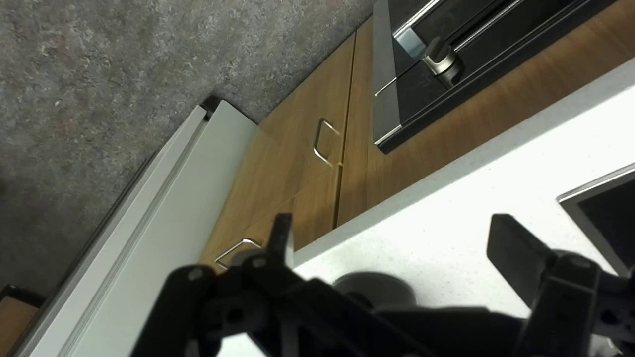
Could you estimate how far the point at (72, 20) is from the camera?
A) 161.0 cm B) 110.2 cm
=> B) 110.2 cm
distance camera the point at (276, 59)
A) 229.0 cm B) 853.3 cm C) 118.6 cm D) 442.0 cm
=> C) 118.6 cm
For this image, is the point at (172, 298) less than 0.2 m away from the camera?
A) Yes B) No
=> A) Yes
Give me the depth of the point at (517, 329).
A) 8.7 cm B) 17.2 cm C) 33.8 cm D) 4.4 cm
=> A) 8.7 cm
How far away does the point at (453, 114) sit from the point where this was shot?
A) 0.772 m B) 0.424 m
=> B) 0.424 m
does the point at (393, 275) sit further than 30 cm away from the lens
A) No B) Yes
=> B) Yes
